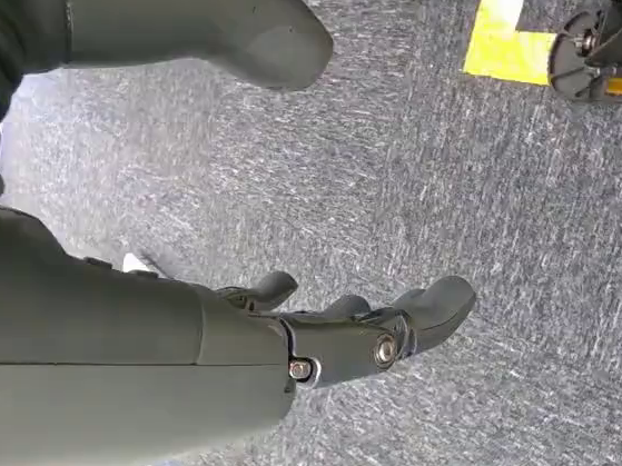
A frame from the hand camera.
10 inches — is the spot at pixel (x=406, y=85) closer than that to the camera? No
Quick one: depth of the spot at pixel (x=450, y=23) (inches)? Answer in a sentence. The spot at pixel (x=450, y=23) has a depth from the camera of 26.5 inches.
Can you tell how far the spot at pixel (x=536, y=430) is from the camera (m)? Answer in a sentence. The spot at pixel (x=536, y=430) has a depth from the camera of 0.607 meters.
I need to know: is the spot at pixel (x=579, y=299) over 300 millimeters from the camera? Yes
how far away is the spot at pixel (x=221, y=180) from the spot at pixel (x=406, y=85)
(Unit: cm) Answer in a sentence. distance from the spot at pixel (x=406, y=85) to the spot at pixel (x=221, y=180) is roughly 52.3 centimeters
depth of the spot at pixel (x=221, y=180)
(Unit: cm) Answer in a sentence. The camera is separated from the spot at pixel (x=221, y=180) by 110.6 centimeters.
